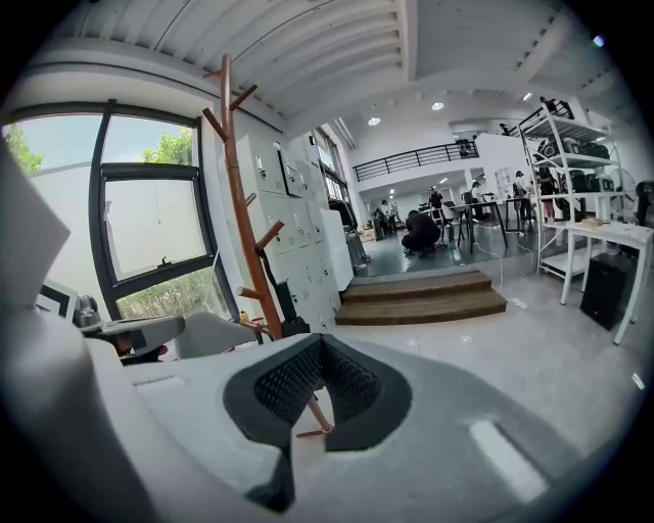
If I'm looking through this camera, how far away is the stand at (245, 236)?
32.2 cm.
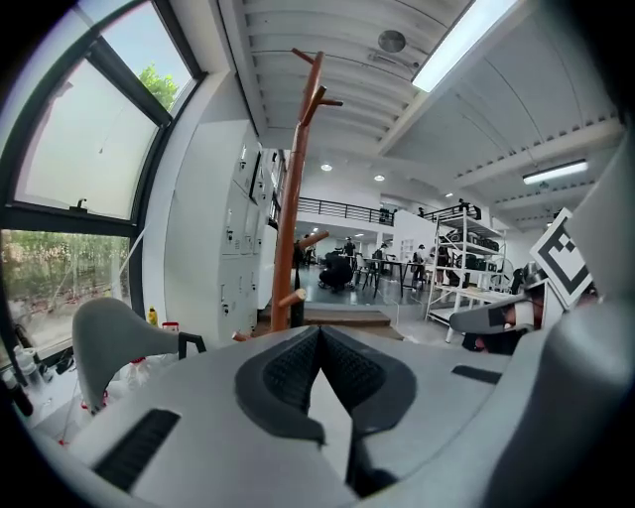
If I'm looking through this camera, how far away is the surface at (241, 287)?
111.6 cm.
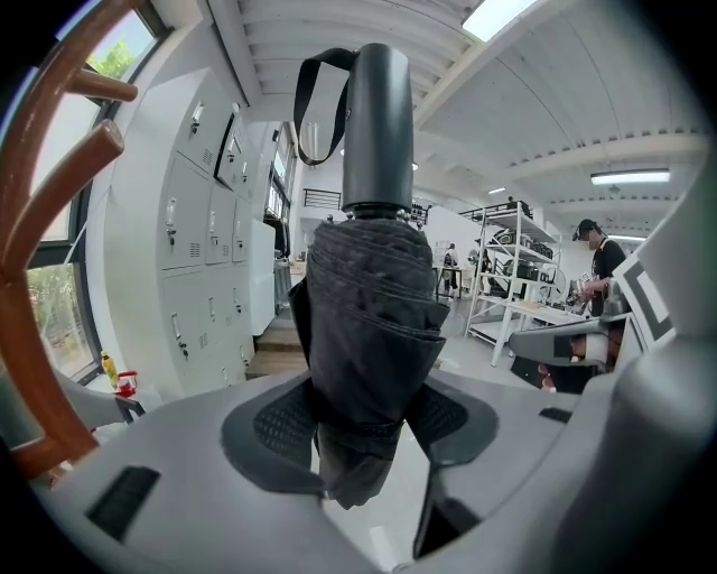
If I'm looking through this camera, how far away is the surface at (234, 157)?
72.4 cm.
